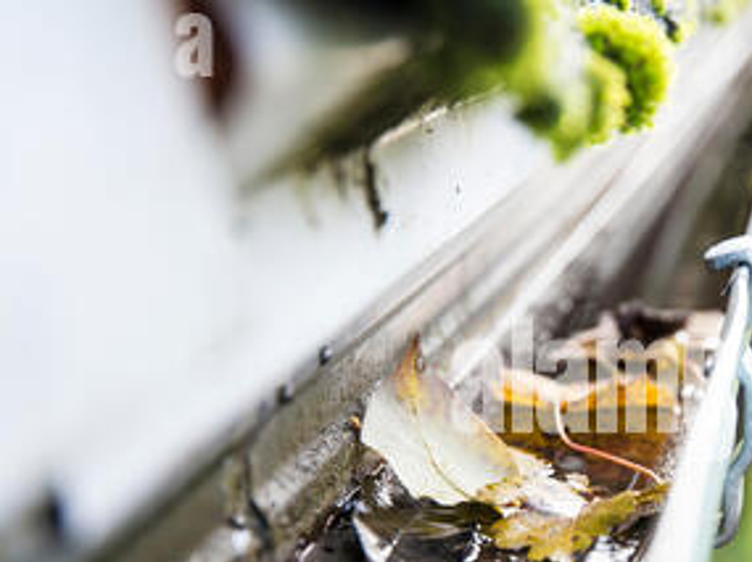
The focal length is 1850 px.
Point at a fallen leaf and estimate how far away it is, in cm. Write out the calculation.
Position in the image: (571, 529)
Edges: (497, 544), (666, 492)
Size in pixels = √((666 − 497)² + (544 − 492)²) = 177 px
Real size ≈ 5.1 cm
Depth = focal length × real size / size in pixels = 1850 × 5.1 / 177 = 53.3 cm
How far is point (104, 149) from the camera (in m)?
0.397
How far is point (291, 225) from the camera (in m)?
0.463
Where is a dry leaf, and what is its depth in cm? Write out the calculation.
Position in the image: (436, 436)
Edges: (376, 391), (497, 484)
Size in pixels = √((497 − 376)² + (484 − 391)²) = 153 px
Real size ≈ 4.5 cm
Depth = focal length × real size / size in pixels = 1850 × 4.5 / 153 = 54.4 cm
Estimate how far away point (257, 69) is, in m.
0.416
